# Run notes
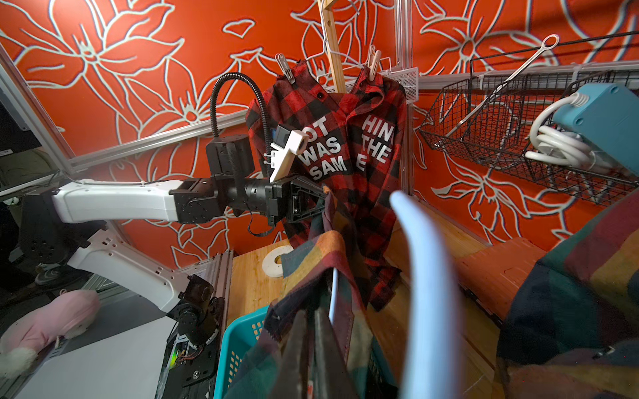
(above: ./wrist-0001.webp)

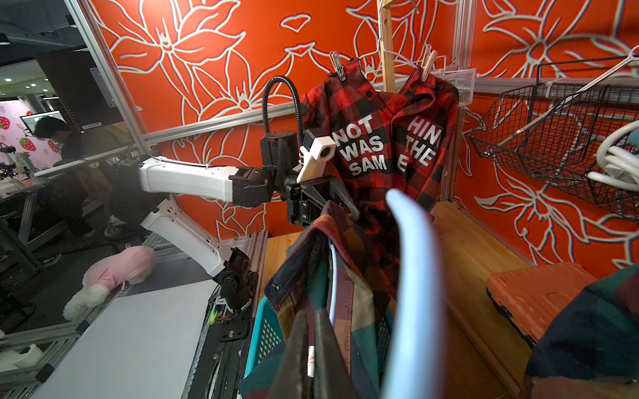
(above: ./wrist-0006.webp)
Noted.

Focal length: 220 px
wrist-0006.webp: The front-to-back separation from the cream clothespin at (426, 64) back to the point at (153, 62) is 6.5 inches.
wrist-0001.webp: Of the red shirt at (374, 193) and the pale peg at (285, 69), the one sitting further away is the red shirt.
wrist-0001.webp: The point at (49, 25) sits 20.6 inches from the camera.
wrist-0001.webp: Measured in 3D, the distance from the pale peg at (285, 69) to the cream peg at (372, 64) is 7.6 inches.
